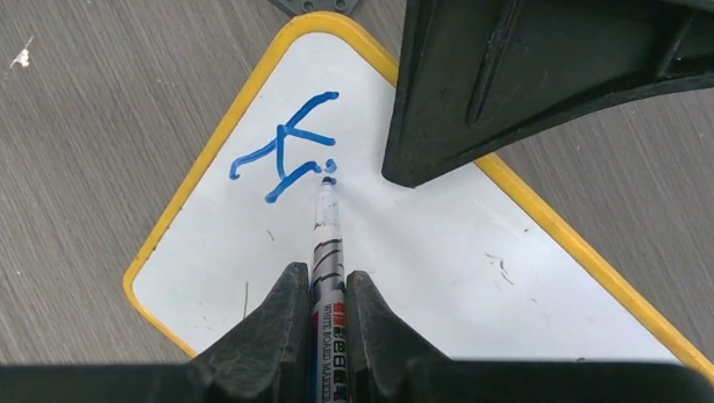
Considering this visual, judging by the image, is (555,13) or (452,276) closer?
(555,13)

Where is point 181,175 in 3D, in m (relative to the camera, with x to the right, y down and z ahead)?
(-0.111, -0.016, 0.316)

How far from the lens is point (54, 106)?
300 millimetres

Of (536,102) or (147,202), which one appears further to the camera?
(147,202)

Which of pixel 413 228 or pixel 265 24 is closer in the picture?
pixel 413 228

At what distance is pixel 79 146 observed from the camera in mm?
301

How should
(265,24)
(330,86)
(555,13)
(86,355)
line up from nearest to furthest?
1. (555,13)
2. (330,86)
3. (86,355)
4. (265,24)

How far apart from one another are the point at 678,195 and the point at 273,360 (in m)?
0.436

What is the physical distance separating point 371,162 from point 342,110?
0.021 meters

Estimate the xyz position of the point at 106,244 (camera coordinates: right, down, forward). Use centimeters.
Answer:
(-15.3, 2.6, 29.9)

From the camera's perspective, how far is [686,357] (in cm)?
17.5

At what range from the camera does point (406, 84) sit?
0.479 ft

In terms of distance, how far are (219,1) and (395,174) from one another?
0.758ft

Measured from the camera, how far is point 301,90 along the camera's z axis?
7.06 inches

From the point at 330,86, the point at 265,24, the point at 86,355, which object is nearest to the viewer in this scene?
the point at 330,86

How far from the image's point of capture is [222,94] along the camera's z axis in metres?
0.329

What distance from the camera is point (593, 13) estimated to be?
0.403ft

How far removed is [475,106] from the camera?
0.474ft

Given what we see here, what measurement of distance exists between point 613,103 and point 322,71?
0.297 feet

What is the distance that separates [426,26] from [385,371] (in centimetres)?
9.8

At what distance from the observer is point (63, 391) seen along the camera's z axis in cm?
3.3

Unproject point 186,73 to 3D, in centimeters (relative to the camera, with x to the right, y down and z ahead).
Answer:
(-11.0, -8.3, 32.4)

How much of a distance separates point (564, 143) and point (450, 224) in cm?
25.0
